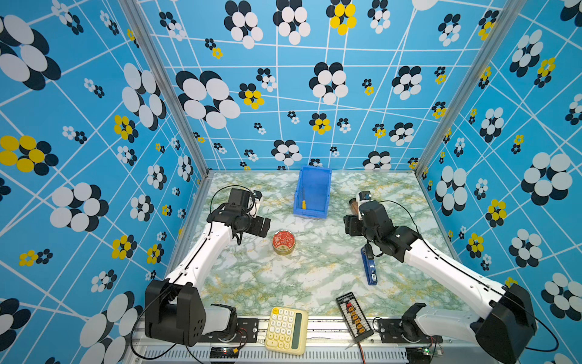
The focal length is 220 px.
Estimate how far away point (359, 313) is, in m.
0.771
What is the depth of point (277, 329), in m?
0.733
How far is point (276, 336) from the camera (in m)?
0.721
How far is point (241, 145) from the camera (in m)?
1.148
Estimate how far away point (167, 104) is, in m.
0.923
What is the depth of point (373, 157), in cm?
119.8
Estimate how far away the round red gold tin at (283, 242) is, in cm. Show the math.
Opposite edges: (274, 251), (292, 233)
True size ≈ 10.2 cm
Apparent size = √((292 − 274)² + (251 − 233)²) = 25 px
Depth = focal length × true size / apparent size = 220 × 10.2 / 25 = 89.8 cm
